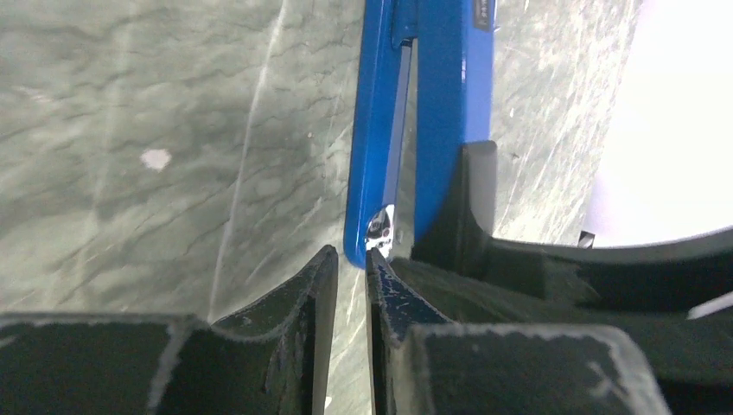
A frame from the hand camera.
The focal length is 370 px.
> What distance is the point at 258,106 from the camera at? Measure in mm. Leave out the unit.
126
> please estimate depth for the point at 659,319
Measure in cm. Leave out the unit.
9.5
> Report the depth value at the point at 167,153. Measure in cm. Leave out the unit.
11.1
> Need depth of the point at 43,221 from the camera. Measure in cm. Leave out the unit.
9.5
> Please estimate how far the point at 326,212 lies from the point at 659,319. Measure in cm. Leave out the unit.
11.8
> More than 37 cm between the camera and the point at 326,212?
no
